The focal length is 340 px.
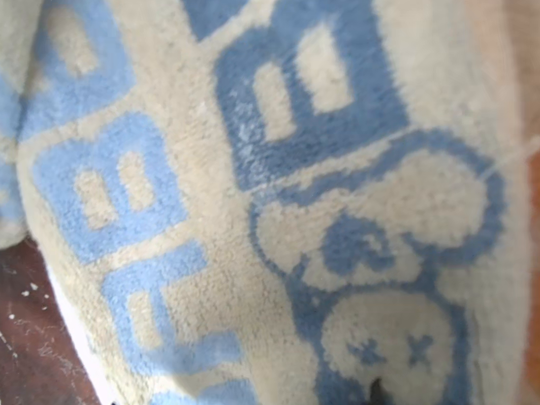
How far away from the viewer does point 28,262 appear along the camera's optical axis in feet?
0.382

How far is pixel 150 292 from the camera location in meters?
0.099

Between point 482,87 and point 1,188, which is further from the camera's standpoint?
point 1,188

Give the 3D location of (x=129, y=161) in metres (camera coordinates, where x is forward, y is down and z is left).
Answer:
(0.092, -0.011, 0.039)

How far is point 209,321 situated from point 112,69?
69mm

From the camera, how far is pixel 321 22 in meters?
0.074

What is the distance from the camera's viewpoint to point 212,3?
0.080 m

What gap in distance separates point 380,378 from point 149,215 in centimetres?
7.3

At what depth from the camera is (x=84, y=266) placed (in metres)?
0.102

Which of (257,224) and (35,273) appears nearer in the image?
(257,224)

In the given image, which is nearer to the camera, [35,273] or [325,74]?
[325,74]

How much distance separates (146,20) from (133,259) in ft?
0.198

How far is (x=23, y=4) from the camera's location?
81mm

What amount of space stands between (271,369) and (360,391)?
0.023m

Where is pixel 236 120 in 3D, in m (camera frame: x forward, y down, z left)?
(0.083, -0.018, 0.009)

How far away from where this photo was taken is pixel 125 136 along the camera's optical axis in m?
0.091

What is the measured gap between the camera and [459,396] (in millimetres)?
84

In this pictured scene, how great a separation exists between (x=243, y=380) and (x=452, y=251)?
0.203ft

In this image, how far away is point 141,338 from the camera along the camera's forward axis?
0.102 metres

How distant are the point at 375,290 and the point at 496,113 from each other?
42 mm

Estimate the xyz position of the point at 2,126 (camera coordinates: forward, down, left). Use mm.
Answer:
(93, -21, 79)
